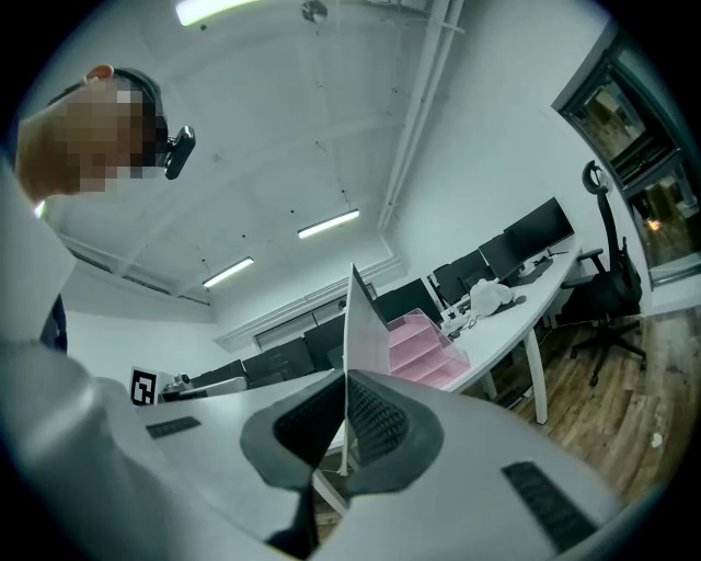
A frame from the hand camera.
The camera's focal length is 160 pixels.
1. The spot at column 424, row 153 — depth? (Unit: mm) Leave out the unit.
2049
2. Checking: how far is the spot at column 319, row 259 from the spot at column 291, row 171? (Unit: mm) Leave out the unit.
2247
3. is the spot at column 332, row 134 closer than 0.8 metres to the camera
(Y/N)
N
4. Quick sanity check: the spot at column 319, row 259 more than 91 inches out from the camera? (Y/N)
Y
